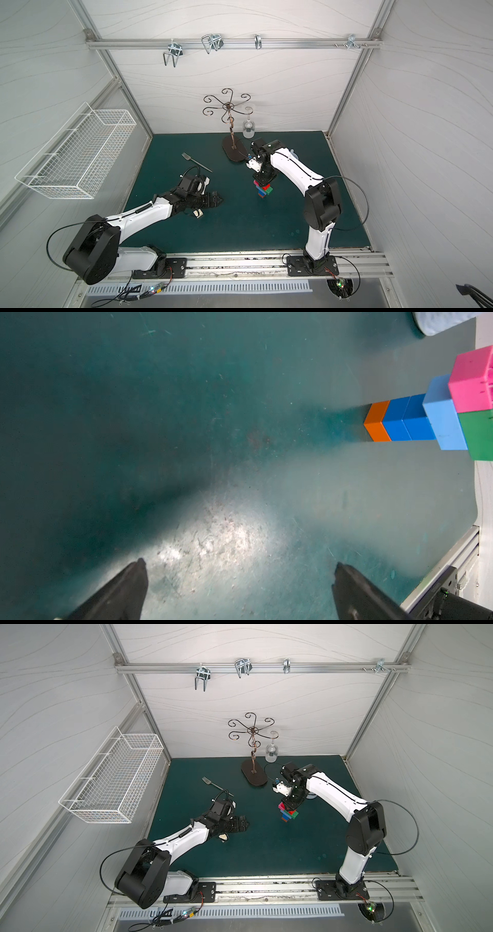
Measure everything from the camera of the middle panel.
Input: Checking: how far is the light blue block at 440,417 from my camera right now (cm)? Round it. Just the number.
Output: 18
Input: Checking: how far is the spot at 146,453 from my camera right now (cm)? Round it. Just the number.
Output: 12
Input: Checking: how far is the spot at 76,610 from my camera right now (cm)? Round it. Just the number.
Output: 7
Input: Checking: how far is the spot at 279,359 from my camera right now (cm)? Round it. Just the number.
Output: 16
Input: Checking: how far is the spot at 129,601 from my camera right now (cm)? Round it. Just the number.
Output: 8
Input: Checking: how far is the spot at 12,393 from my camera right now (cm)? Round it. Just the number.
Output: 9
